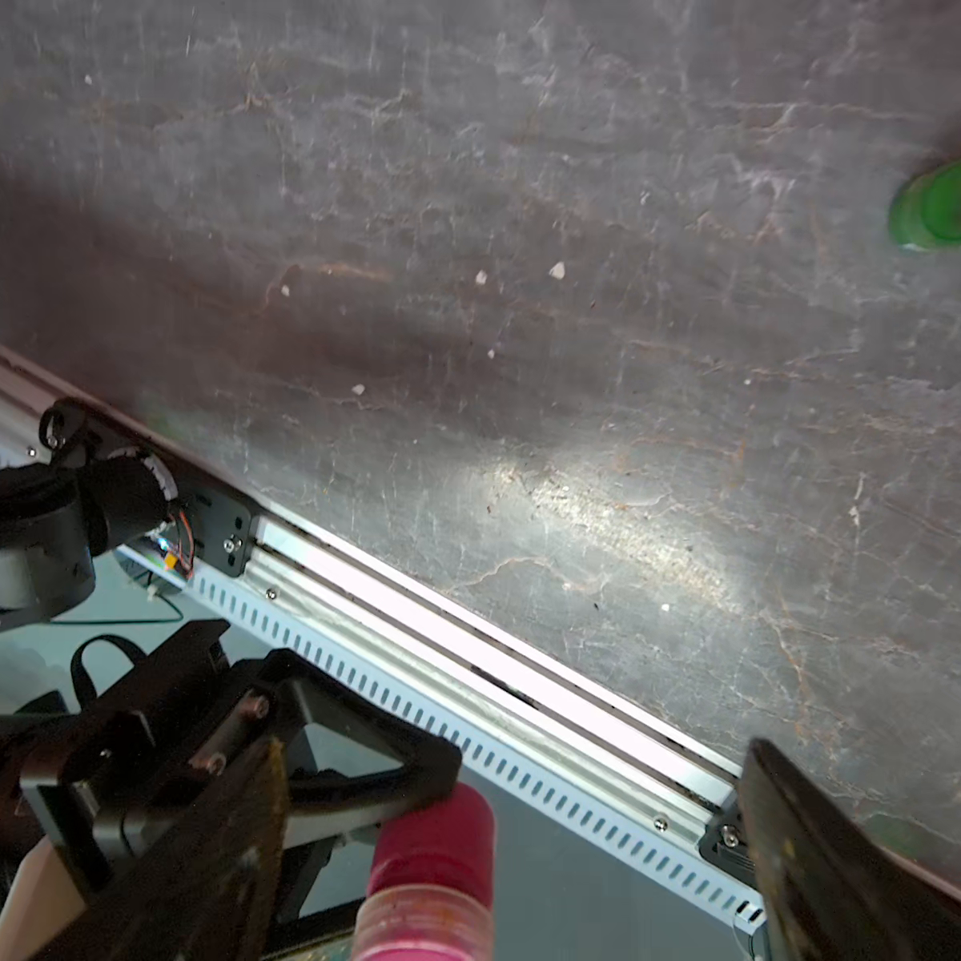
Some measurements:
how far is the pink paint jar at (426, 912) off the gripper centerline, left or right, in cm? left: 2.1 cm
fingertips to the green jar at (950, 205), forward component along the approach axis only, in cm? approx. 19.7 cm
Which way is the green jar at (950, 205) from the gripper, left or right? right
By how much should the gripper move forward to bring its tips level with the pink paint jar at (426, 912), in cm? approx. 0.6 cm
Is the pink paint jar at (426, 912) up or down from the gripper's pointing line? down
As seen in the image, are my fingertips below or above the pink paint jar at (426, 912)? above
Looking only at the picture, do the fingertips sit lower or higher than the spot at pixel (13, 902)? higher
